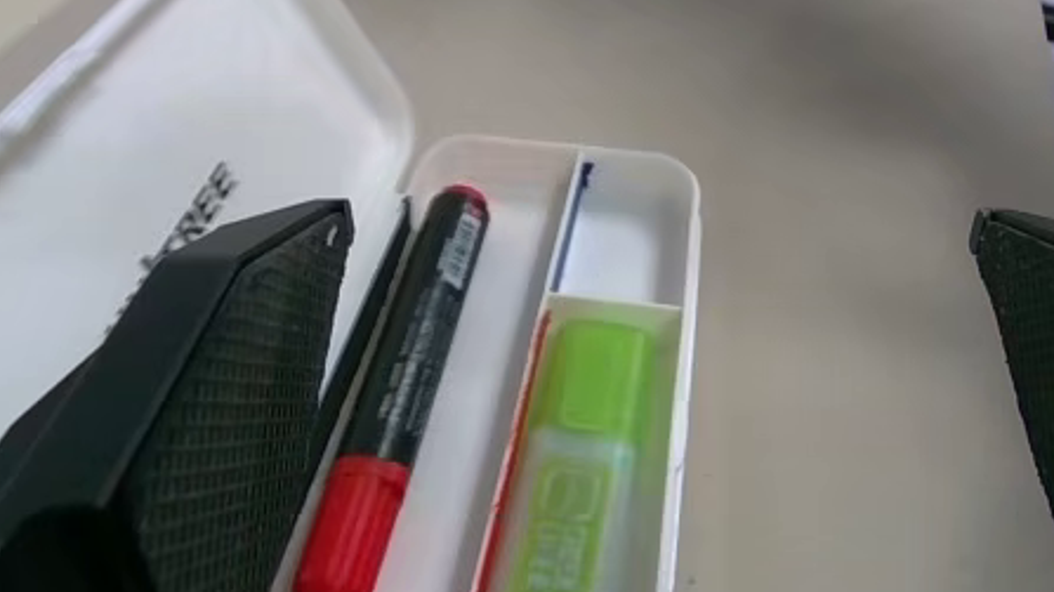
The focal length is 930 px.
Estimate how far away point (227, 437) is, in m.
0.070
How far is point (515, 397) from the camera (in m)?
0.248
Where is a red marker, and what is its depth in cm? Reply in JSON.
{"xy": [359, 503], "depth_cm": 20.6}
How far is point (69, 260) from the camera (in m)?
0.175
